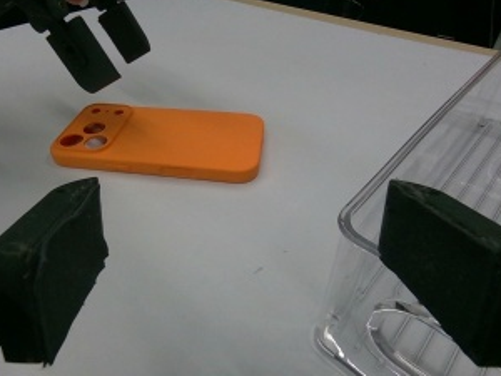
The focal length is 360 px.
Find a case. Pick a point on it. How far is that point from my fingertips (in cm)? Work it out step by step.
Where the fingertips would meet: at (238, 196), depth ≈ 11.2 cm
Case: at (166, 142), depth ≈ 26.1 cm
Ahead = object depth - fingertip depth = 26.1 - 11.2 = 14.9 cm
Right of the fingertips ≈ -4.0 cm
Down from the fingertips ≈ -3.0 cm
Straight-line distance = sqrt(ahead^2 + right^2 + down^2) = sqrt(14.9^2 + (-4.0)^2 + (-3.0)^2) = 15.7 cm
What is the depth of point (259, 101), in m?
0.33
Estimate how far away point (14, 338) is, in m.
0.06
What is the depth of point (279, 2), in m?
1.63
